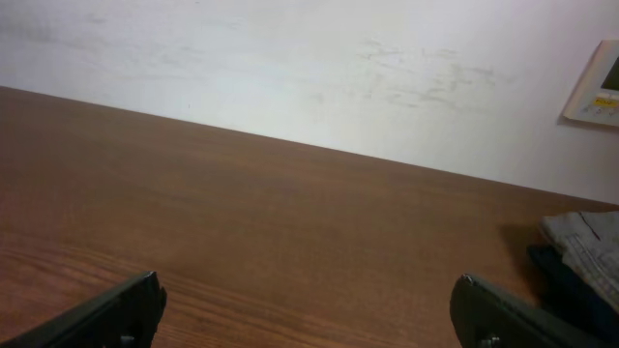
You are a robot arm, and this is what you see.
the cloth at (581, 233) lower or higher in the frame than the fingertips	higher
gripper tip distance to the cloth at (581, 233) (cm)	40.4
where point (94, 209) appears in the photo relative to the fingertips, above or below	above
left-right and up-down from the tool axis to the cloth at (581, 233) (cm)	right: 30.9; down: 13.7
